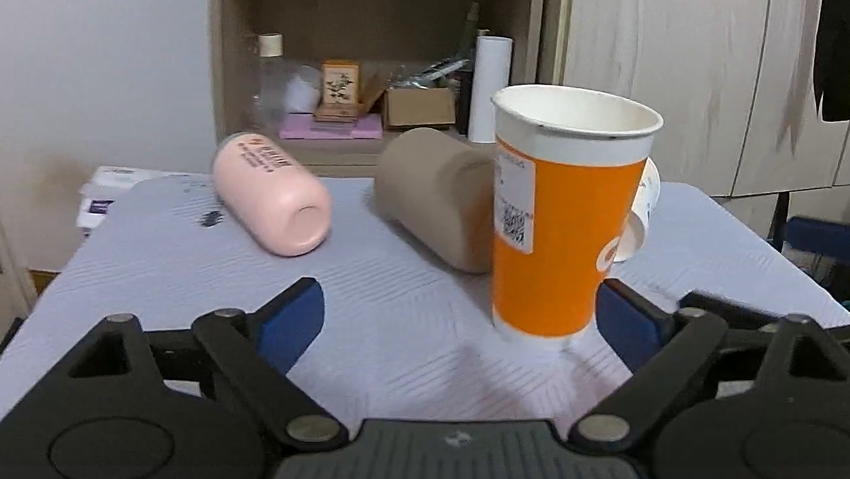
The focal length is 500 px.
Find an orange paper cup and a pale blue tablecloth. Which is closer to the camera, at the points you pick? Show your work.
Orange paper cup: at (564, 224), depth: about 22.7 cm
Pale blue tablecloth: at (383, 310), depth: about 29.4 cm
Comparison: 22.7 < 29.4
Answer: orange paper cup
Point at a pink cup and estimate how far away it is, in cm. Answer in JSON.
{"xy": [272, 194], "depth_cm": 31.3}
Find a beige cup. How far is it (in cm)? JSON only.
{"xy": [432, 198], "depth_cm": 32.0}
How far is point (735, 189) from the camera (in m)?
0.832
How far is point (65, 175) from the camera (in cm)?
99.5
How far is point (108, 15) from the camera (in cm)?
88.9
